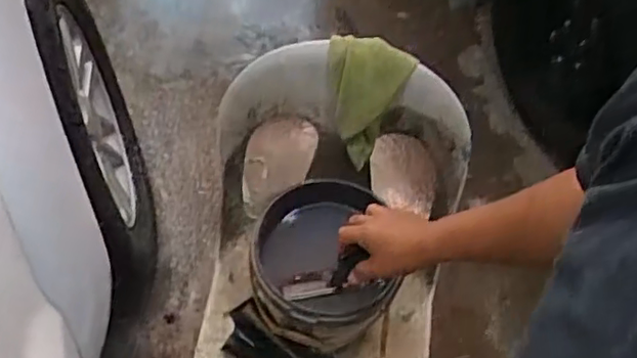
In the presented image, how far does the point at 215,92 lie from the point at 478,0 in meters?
0.733

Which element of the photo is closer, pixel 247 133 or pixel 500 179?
pixel 247 133

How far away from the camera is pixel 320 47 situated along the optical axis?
92.2cm

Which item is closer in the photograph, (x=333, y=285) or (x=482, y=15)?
(x=333, y=285)

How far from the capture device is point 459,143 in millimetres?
937

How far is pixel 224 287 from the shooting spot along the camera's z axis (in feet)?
3.771

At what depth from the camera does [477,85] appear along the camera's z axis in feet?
5.455

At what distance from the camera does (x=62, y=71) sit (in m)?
1.048

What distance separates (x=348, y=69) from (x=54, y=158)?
399 mm

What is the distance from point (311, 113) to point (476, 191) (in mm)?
876

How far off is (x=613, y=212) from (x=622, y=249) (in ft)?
0.067

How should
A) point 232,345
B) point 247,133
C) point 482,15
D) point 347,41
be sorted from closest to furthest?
point 347,41
point 247,133
point 232,345
point 482,15

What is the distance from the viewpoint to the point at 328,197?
40.16 inches

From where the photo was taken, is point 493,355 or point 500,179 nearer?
point 493,355

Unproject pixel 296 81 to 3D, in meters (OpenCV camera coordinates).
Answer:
(-0.032, -0.144, 0.967)

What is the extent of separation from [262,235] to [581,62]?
32.12 inches

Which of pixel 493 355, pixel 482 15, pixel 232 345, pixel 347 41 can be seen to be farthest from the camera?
pixel 482 15

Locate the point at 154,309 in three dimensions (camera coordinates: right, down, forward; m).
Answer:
(-0.380, 0.302, 1.524)

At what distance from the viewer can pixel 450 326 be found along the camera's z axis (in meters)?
1.441

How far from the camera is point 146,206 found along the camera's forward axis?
1.569 metres

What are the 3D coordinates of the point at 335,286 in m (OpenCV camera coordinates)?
(0.026, 0.166, 1.008)

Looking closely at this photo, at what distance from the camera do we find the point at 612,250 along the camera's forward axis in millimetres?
321

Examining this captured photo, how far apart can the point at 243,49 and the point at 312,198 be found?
0.960 m
